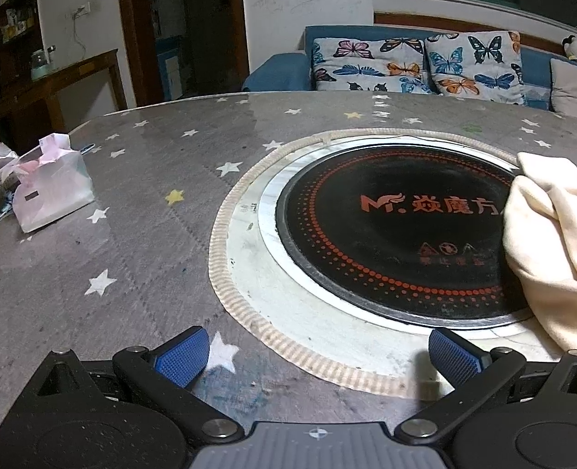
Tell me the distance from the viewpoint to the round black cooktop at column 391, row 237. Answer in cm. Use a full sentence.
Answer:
The distance from the camera to the round black cooktop at column 391, row 237 is 21.7 cm.
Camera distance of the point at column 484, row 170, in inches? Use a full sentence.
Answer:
The range from the camera to the point at column 484, row 170 is 11.2 in.
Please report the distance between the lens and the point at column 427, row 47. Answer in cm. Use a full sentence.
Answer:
From where the picture was taken, the point at column 427, row 47 is about 156.8 cm away.
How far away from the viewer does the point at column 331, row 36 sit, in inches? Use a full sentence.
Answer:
The camera is separated from the point at column 331, row 36 by 65.8 in.
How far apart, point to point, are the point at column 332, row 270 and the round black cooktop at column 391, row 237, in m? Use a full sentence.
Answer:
The point at column 332, row 270 and the round black cooktop at column 391, row 237 are 0.050 m apart.
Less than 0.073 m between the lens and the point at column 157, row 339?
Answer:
No
